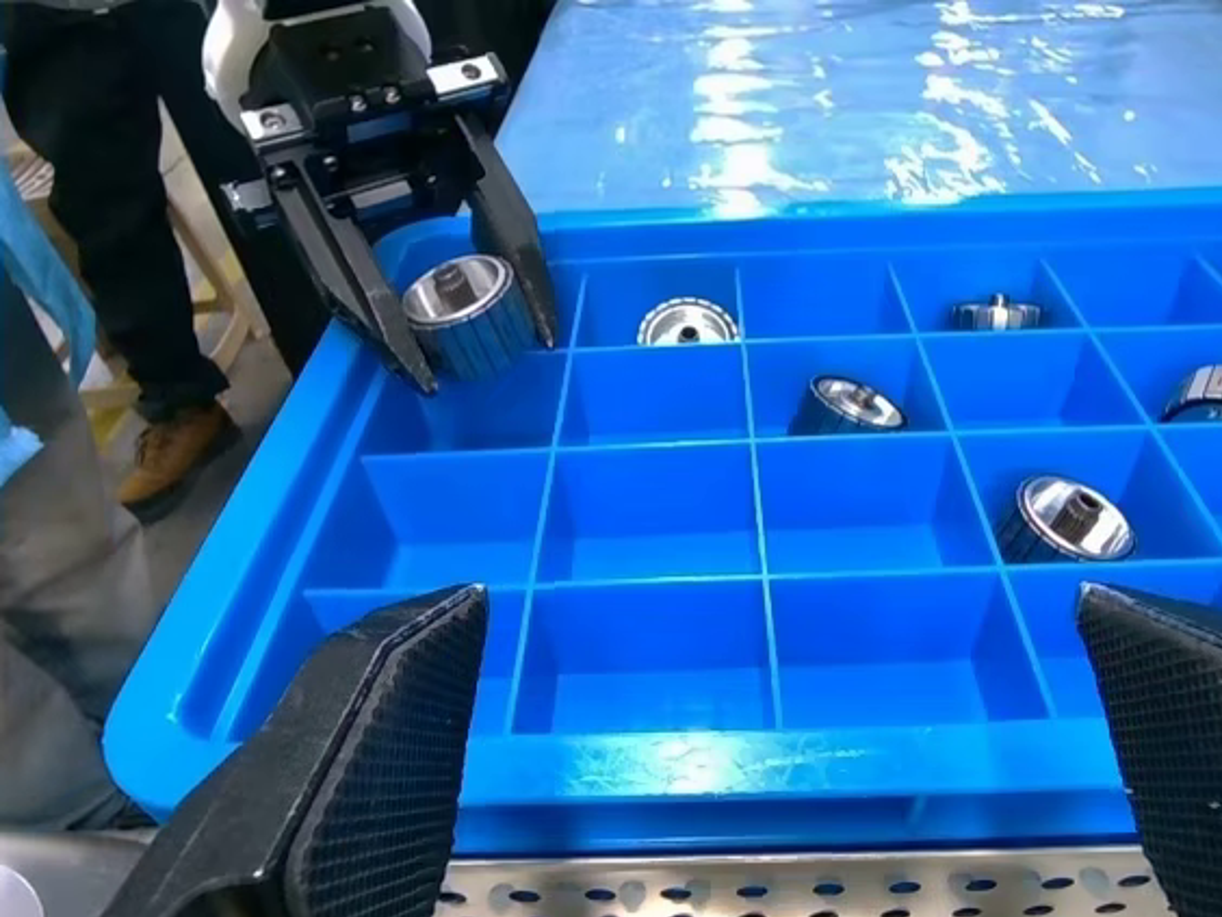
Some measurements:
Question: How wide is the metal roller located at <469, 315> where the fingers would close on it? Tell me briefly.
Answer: Something like 3.0 centimetres.

